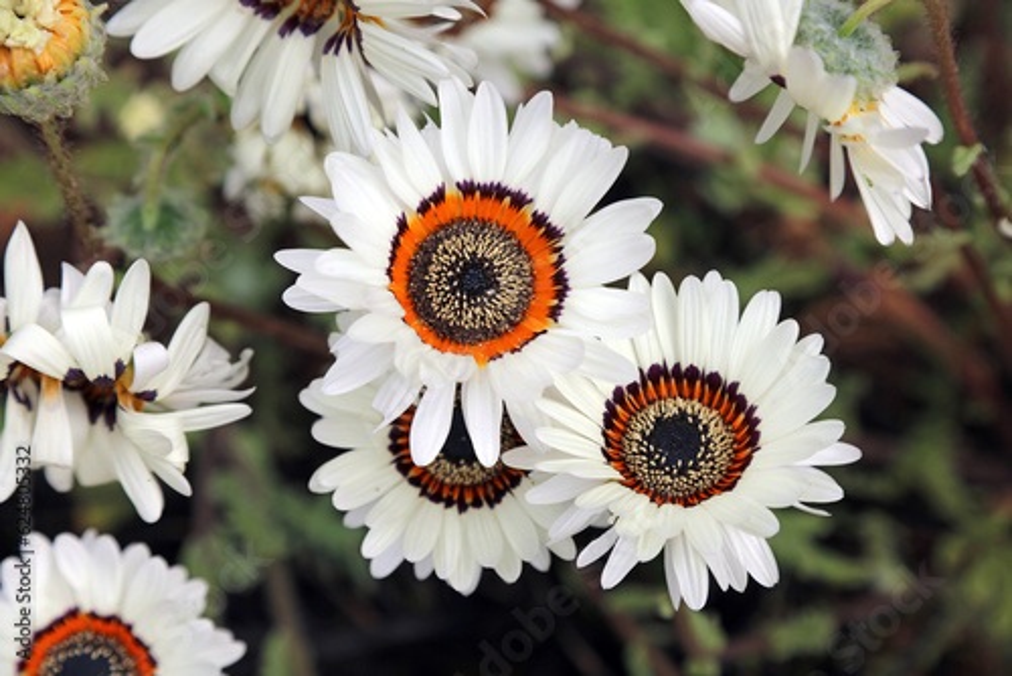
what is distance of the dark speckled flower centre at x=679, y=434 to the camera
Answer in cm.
It's roughly 29.6 centimeters from the lens.

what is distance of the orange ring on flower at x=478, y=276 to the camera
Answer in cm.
It's roughly 29.7 centimeters from the lens.

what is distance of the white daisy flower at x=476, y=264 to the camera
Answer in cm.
It's roughly 29.8 centimeters from the lens.

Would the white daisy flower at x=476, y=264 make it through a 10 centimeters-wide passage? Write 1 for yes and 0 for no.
1

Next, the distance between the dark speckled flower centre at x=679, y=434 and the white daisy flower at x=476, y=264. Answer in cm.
~4.8 centimeters

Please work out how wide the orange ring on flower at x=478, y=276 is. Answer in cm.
3.1 centimeters

